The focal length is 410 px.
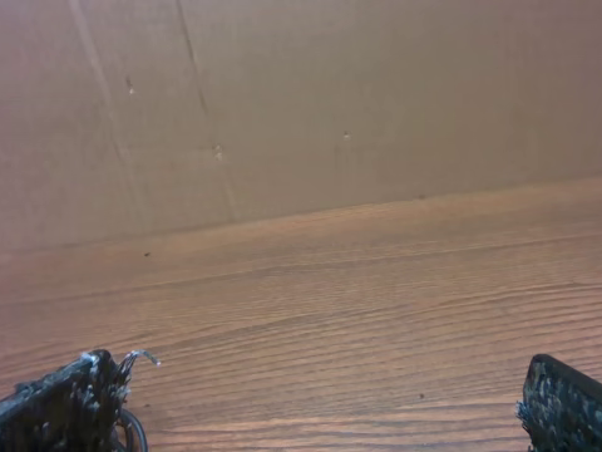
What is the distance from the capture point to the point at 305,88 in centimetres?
56.3

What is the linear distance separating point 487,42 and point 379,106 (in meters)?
0.161

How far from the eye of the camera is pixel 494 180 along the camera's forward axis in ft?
1.949

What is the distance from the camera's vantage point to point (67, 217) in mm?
679

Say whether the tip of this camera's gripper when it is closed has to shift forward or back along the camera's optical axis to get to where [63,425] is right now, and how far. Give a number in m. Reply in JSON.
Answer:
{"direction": "back", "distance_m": 0.021}

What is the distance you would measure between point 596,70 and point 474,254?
0.321 metres

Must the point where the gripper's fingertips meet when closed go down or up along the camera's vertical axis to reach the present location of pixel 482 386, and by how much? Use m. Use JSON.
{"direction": "down", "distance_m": 0.085}

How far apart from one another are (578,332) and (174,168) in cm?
55.0

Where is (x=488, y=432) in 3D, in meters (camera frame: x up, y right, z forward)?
(-0.136, 0.124, 0.260)

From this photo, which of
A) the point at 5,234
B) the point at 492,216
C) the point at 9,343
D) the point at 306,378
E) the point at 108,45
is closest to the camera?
the point at 306,378

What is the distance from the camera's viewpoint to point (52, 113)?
23.94 inches

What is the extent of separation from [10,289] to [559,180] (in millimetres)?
807

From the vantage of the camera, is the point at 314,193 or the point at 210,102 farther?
the point at 314,193

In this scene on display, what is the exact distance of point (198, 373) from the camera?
365 mm

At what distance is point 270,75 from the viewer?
560 mm

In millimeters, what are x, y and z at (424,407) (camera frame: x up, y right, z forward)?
(-131, 89, 287)

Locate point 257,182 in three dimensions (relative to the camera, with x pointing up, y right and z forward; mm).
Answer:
(66, -65, 627)

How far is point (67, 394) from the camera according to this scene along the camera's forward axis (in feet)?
0.247

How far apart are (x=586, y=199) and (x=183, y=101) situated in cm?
56.9

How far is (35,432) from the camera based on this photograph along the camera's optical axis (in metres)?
0.067

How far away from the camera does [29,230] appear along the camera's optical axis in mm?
695

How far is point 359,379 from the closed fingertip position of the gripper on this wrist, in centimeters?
24.7

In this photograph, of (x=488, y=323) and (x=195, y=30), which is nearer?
(x=488, y=323)

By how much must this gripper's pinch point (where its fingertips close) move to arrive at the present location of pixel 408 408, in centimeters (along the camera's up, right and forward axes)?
(-9.8, 7.1, 19.4)

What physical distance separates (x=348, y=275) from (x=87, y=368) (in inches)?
15.38

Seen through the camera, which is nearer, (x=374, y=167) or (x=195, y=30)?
(x=195, y=30)

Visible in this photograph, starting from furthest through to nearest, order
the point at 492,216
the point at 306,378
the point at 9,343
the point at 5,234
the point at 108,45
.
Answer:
the point at 5,234
the point at 108,45
the point at 492,216
the point at 9,343
the point at 306,378
